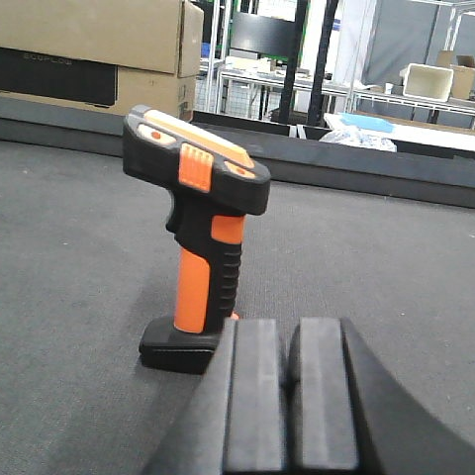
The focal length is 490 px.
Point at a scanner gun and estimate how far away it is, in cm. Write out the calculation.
Location: (200, 238)
Edges: (196, 126), (196, 371)
Apparent span = 371 - 126 = 245 px
True span ~ 18.2 cm
Depth = focal length * true span / apparent span = 490 * 18.2 / 245 = 36.4 cm
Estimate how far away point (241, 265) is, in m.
0.563
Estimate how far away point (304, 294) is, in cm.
51.8
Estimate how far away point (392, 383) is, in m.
0.090
